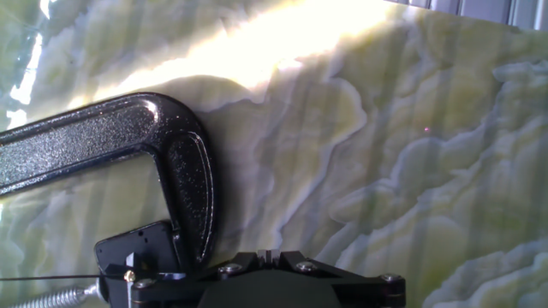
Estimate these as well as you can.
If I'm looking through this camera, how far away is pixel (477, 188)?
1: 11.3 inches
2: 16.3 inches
1: 11.3 inches
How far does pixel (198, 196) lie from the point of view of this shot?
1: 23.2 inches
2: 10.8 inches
2: 10.8 inches
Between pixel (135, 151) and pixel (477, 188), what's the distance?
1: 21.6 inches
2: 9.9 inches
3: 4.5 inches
2: 9.9 inches
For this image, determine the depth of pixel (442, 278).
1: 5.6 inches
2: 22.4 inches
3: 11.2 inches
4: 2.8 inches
3: 11.2 inches
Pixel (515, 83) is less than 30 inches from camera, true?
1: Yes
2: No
1: Yes
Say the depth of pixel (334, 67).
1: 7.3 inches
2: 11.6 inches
2: 11.6 inches
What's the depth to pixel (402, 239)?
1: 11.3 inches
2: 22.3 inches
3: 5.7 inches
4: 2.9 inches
1: 11.3 inches
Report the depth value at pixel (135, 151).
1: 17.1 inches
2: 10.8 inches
2: 10.8 inches
